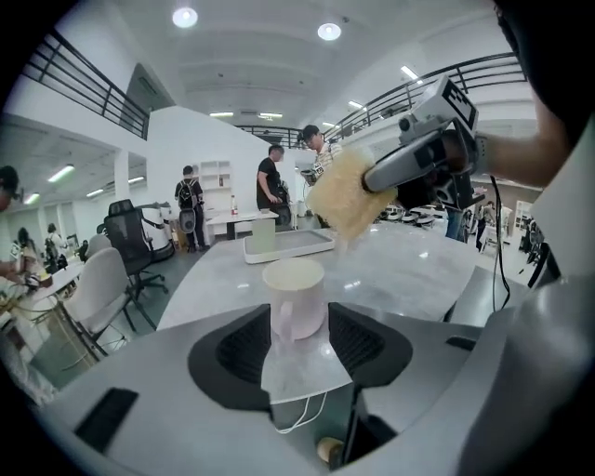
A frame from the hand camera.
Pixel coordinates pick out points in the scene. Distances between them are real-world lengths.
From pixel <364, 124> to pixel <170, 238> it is 5.62 m.
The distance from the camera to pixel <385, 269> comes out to 0.34 m.
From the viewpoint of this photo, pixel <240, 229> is 2.98 m away.
